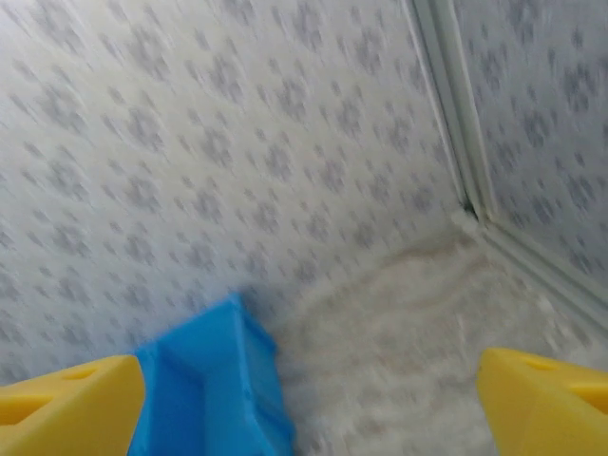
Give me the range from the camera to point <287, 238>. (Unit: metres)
The depth is 0.582 m.
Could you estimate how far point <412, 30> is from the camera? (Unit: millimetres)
Depth: 473 mm.
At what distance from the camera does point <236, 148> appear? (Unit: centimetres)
Depth: 49.0 cm.
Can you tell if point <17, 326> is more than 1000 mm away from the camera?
nope
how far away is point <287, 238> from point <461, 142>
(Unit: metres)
They're about 0.301 m apart.
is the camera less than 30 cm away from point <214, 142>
nope
